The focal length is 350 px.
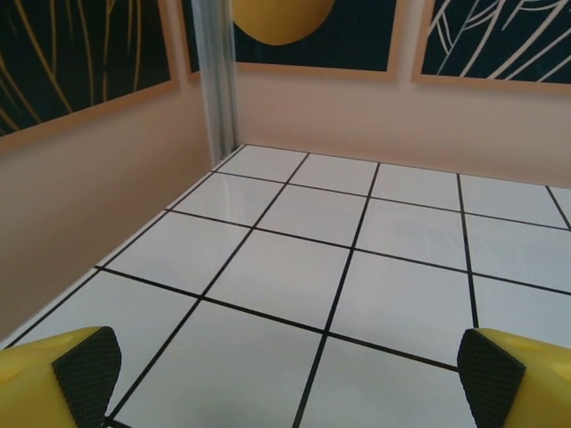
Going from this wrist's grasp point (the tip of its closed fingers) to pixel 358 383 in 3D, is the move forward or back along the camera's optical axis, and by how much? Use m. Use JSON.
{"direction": "forward", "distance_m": 0.121}

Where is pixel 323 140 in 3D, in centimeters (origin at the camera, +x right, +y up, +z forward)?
(5.8, 11.2, 52.2)

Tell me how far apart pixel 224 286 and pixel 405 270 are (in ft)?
0.503

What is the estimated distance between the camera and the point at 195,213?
0.380 meters

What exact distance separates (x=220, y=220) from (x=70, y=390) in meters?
0.295

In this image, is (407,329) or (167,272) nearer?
(407,329)

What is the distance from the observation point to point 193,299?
27.5 cm

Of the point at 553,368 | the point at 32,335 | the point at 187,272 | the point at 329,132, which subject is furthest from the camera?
the point at 329,132

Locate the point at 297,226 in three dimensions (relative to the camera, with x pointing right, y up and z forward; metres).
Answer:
(0.014, -0.011, 0.357)

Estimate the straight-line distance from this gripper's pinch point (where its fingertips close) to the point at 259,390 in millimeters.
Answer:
139

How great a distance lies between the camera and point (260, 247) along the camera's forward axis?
32.9 cm

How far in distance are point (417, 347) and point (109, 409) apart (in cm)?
19.5

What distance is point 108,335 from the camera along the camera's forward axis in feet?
0.295

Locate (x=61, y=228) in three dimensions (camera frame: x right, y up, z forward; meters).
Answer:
(-0.200, -0.011, 0.314)

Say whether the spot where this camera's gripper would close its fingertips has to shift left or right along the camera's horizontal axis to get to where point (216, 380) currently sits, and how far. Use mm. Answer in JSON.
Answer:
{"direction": "left", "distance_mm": 43}

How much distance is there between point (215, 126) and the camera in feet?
1.727

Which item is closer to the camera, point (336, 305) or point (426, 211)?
point (336, 305)

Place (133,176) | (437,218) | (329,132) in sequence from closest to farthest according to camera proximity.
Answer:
(437,218) → (133,176) → (329,132)

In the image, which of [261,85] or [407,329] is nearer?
[407,329]

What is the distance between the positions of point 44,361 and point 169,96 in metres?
0.415

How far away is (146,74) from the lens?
15.61 inches

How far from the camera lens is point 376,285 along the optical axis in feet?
0.938

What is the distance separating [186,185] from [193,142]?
61 mm

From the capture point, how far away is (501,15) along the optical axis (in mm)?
381

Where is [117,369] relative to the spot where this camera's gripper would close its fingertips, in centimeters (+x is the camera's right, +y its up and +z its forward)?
(-4.6, -0.7, 0.0)

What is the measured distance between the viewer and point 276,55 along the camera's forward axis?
487mm

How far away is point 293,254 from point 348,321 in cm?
8.6
